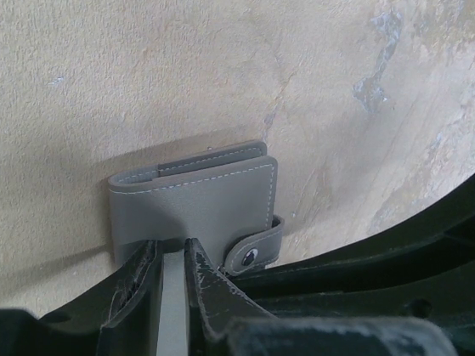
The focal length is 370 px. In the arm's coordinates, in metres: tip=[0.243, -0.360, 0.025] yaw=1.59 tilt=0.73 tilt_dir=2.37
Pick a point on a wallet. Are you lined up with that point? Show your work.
Wallet: at (200, 196)
Going straight down, the gripper lands at: (169, 244)
Gap right in the picture ~ 0.013 m
Gap up in the picture ~ 0.019 m
Picture right, in the arm's axes = (cos(yaw), sin(yaw)) = (cos(1.59), sin(1.59)) = (-0.019, 1.000)
Picture up, in the arm's axes = (-sin(yaw), cos(yaw)) = (-1.000, -0.019)
Move = gap right * picture right + gap up * picture up = 0.013 * (-0.019, 1.000) + 0.019 * (-1.000, -0.019) = (-0.019, 0.013) m
Target = tip + move = (0.243, -0.360) + (-0.019, 0.013) = (0.224, -0.347) m
Length of the move = sqrt((-0.019)**2 + 0.013**2) = 0.023 m
Lined up (within 0.02 m)? 0.023 >= 0.02, so no
